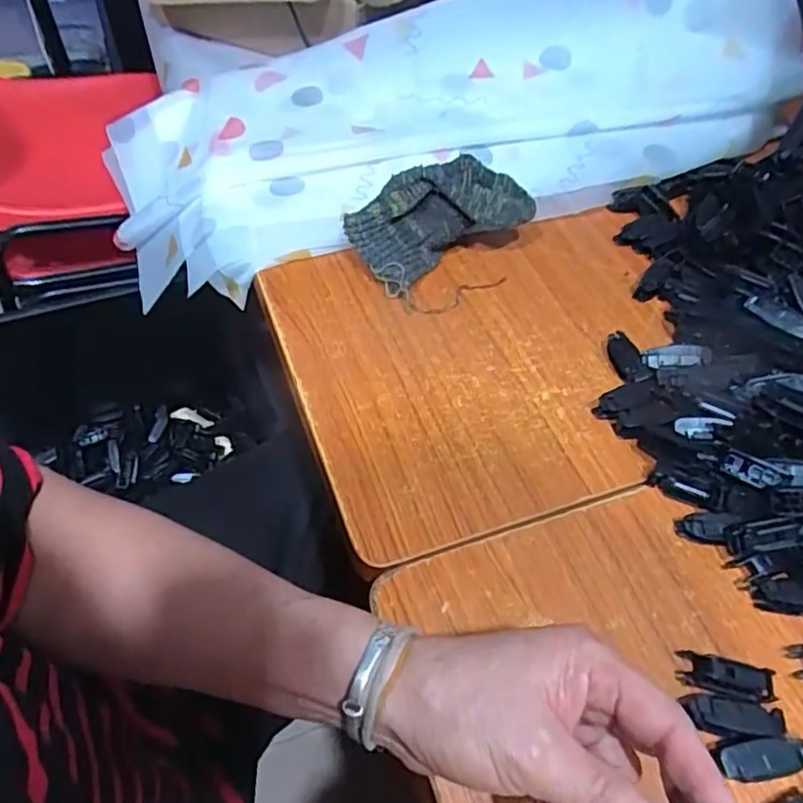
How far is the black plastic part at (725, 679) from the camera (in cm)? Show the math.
Endpoints: (678, 673), (776, 697)
Actual size: about 5.6 cm
Size in the image = sqrt((776 - 678)^2 + (697 - 673)^2) = 101 px
Focal length: about 630 px
Distance from the camera = focal length * actual size / size in the image = 630 * 5.6 / 101 = 34.9 cm
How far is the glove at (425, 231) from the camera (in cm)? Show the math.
Endpoints: (365, 264), (511, 177)
Actual size: about 13.9 cm
Size in the image = sqrt((511 - 365)^2 + (264 - 177)^2) = 170 px
Distance from the camera = focal length * actual size / size in the image = 630 * 13.9 / 170 = 51.5 cm
